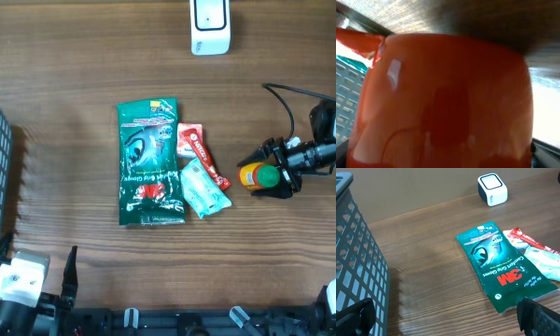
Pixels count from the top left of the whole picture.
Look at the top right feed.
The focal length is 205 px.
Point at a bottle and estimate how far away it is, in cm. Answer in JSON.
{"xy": [445, 97], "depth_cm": 6.2}
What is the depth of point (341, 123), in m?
0.52
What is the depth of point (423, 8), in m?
0.08
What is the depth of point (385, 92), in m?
0.07
